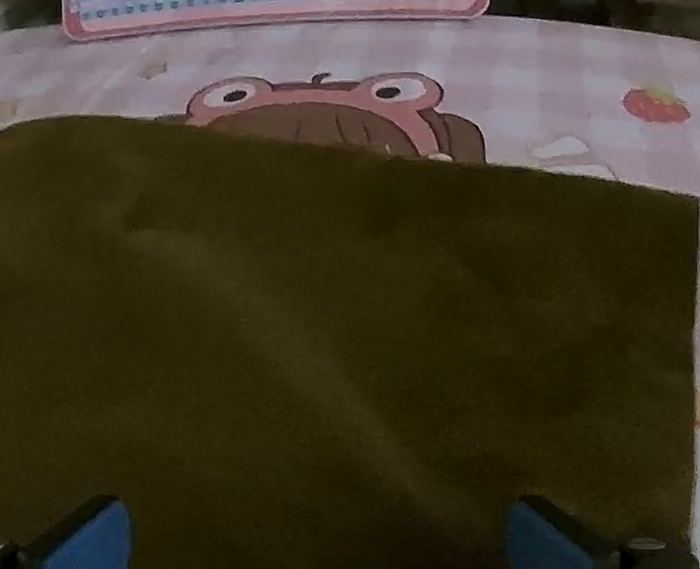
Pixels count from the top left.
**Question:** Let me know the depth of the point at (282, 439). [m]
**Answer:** 0.195 m.

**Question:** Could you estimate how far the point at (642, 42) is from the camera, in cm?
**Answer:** 42.3 cm.

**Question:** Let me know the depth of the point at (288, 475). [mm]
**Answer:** 188 mm.

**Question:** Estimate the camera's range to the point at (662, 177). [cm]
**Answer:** 31.1 cm.

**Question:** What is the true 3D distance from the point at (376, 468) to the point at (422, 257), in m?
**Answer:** 0.093 m.

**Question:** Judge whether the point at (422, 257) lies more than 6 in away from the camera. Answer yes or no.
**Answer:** Yes.

